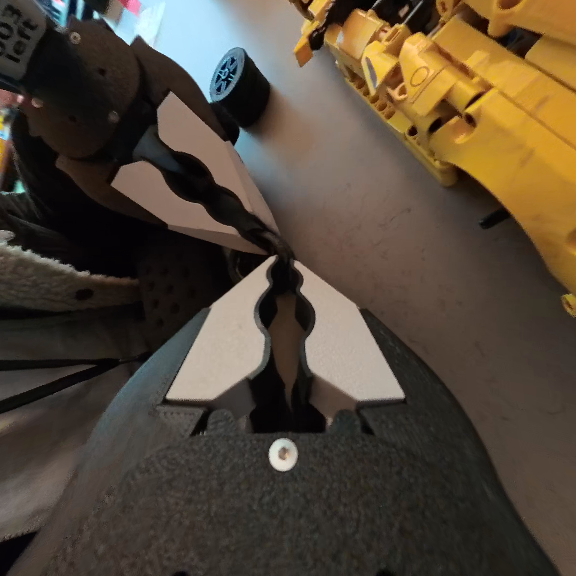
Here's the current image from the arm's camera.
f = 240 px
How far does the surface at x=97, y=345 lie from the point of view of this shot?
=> Approx. 11.1 inches
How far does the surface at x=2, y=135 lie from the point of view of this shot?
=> Approx. 89.4 inches
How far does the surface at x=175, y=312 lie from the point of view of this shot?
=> Approx. 8.0 inches
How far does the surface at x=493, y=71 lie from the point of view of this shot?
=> Approx. 2.9 inches
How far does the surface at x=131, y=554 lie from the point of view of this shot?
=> Approx. 1.5 inches
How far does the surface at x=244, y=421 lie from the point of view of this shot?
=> Approx. 5.9 inches
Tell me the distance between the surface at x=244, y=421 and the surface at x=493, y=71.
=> Approx. 7.5 inches
